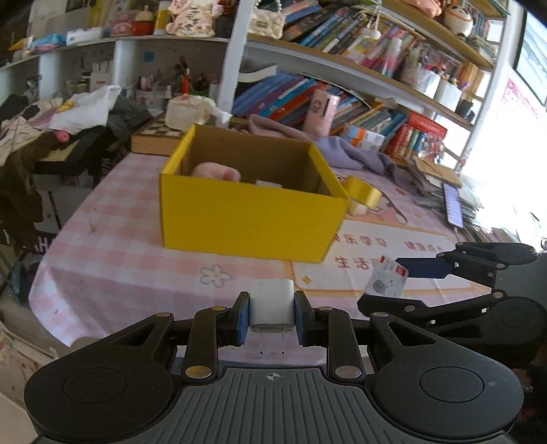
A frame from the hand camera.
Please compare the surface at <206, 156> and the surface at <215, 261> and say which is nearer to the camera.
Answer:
surface at <215, 261>
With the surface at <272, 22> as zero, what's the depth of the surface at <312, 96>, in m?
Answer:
0.211
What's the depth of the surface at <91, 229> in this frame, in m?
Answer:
0.322
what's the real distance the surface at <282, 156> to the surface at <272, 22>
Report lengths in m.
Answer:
0.456
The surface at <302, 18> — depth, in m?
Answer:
0.573
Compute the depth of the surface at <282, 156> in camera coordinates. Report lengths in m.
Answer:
0.480
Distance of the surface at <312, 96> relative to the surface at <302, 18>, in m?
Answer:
0.280
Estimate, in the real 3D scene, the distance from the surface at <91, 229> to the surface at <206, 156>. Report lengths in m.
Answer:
0.251
